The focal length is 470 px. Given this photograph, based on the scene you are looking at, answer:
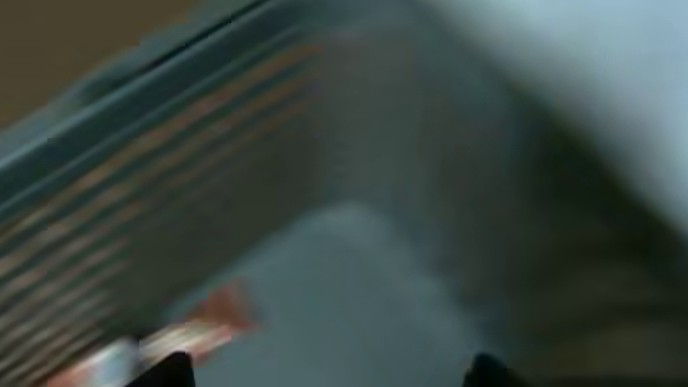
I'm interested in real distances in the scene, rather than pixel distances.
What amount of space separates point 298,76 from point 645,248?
0.708ft

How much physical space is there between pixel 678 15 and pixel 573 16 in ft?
0.271

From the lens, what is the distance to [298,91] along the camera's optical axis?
12.27 inches

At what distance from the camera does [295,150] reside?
36.0 cm

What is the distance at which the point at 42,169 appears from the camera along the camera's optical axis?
231mm

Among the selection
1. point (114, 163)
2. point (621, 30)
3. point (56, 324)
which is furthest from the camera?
point (621, 30)

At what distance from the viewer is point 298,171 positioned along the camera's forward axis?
1.264 feet

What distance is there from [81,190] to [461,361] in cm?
32.2

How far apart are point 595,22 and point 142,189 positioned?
1.301 ft

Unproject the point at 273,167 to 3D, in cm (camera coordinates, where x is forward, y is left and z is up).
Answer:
(36.0, 5.5, 2.0)

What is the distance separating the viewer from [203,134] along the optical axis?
289mm

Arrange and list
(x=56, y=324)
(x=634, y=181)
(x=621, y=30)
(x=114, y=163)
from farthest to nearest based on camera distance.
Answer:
(x=621, y=30) > (x=56, y=324) > (x=114, y=163) > (x=634, y=181)

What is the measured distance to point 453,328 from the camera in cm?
40.4

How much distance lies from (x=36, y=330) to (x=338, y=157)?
255 millimetres

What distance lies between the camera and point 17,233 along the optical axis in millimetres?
248

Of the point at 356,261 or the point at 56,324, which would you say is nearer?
the point at 56,324

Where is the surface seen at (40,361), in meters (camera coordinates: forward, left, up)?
(0.338, 0.231, -0.128)

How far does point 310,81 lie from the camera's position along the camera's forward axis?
0.309m

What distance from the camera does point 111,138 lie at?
246 mm

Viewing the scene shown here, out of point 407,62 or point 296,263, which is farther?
point 296,263

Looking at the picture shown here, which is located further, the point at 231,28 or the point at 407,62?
the point at 407,62

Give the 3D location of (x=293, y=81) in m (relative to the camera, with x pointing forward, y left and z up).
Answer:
(0.302, 0.033, 0.072)
